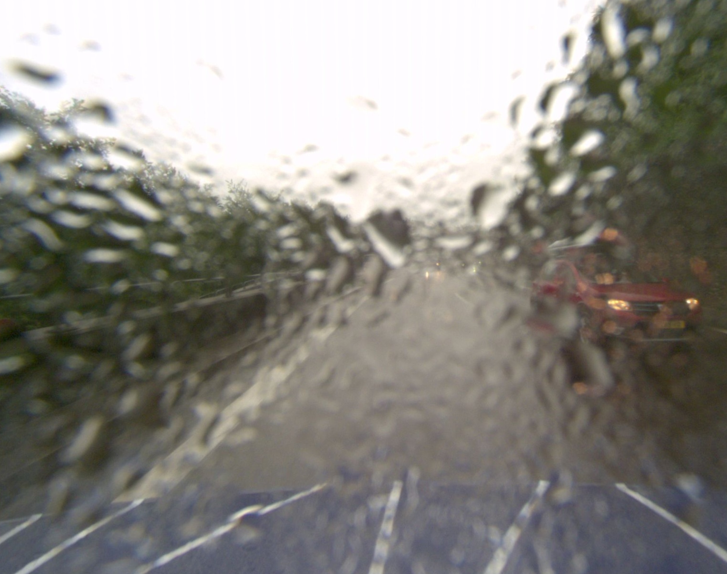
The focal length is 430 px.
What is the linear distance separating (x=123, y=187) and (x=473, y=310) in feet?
122

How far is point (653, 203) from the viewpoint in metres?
14.0

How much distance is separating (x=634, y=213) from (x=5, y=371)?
58.1ft

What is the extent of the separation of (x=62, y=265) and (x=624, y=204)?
31419mm

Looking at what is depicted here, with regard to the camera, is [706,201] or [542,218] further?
[542,218]

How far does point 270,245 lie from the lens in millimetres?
44283

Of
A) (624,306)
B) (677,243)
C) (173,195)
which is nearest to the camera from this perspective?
(624,306)

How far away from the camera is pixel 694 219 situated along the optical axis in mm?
11594

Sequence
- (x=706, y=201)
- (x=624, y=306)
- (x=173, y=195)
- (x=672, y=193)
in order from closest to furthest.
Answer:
(x=624, y=306) → (x=706, y=201) → (x=672, y=193) → (x=173, y=195)

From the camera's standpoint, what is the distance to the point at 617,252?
15.8 meters

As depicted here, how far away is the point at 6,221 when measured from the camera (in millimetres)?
27413

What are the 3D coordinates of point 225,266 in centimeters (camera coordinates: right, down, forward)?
(-1030, -163, 3393)

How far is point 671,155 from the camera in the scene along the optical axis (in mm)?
13672

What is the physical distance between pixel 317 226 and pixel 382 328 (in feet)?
216

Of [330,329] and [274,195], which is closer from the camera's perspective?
[330,329]

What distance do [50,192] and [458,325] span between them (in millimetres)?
27062

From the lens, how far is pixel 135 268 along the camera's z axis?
2627 cm

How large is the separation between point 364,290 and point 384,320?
12685 mm

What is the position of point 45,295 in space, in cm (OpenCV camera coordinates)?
(-1929, 45, 2843)

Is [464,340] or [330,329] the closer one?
[464,340]

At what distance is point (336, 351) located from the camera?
8207 mm

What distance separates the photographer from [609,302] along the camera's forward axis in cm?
792

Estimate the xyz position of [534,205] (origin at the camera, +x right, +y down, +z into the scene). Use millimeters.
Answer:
(13157, -6195, 31771)
